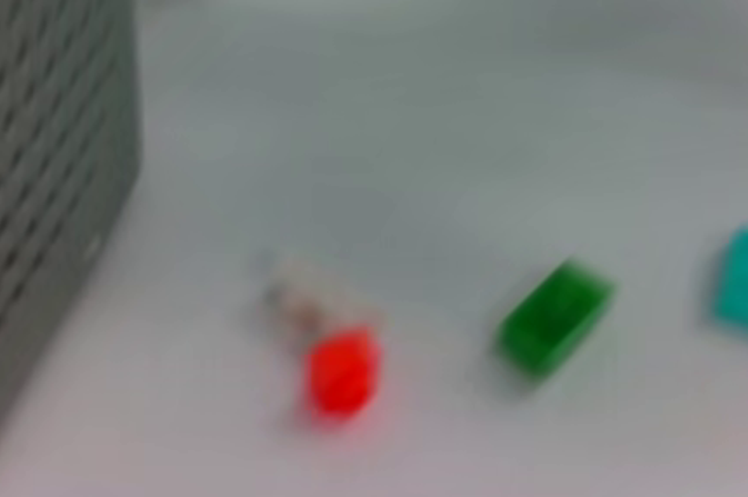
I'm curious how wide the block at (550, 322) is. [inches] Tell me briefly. From the image, the width of the block at (550, 322) is estimated at 0.7 in.
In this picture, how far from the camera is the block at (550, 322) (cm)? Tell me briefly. Measured from the camera, the block at (550, 322) is 28.1 cm away.
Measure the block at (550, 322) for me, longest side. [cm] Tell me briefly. The maximum extent of the block at (550, 322) is roughly 3.4 cm.
